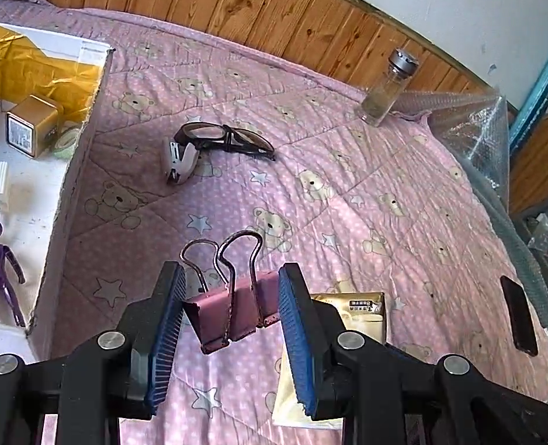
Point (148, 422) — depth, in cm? 23.1 centimetres
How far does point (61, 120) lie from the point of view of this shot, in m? 0.338 metres
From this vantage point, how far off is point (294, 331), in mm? 100 millimetres
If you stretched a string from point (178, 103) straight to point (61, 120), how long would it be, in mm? 201 millimetres
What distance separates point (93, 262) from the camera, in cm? 29.4 centimetres
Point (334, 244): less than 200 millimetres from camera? no
